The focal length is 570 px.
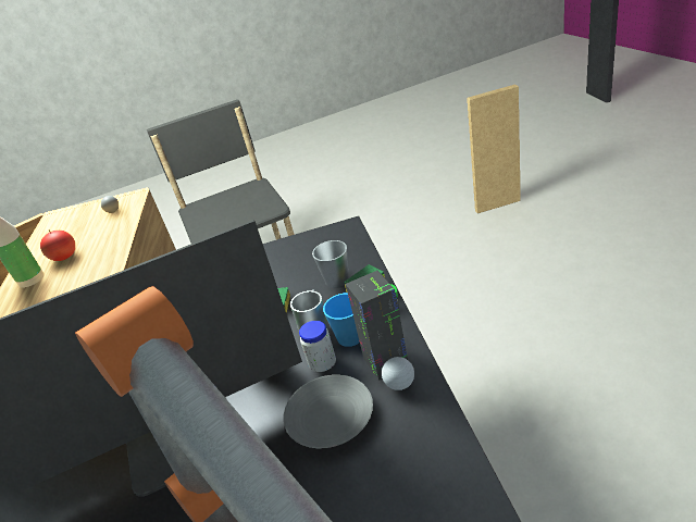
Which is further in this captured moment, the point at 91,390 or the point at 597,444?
the point at 597,444

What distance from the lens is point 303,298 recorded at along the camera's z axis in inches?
52.68

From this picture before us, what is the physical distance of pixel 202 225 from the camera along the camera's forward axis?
2467 millimetres

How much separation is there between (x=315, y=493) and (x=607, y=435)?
3.901ft

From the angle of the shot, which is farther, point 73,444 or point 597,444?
point 597,444

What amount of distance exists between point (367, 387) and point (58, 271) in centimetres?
71.2

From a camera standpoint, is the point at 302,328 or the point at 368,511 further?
the point at 302,328

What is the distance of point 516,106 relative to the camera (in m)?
2.683

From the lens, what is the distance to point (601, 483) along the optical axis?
5.521 feet

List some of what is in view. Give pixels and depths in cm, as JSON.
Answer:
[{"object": "jar", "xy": [317, 346], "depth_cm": 120.3}, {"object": "ball", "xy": [398, 373], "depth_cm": 113.1}, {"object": "box", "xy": [376, 320], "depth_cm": 111.6}, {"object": "cup", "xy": [343, 325], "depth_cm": 125.2}]

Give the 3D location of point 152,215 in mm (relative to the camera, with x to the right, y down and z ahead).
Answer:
(-504, -116, 1468)

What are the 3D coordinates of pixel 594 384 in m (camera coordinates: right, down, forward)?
(0.853, 0.428, 1.971)

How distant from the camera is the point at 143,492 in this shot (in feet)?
3.535

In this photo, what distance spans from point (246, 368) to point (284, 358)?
0.080 m

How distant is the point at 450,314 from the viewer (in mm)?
2391

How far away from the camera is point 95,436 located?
106.6 centimetres

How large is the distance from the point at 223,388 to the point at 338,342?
29.6cm

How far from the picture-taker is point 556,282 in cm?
242.9
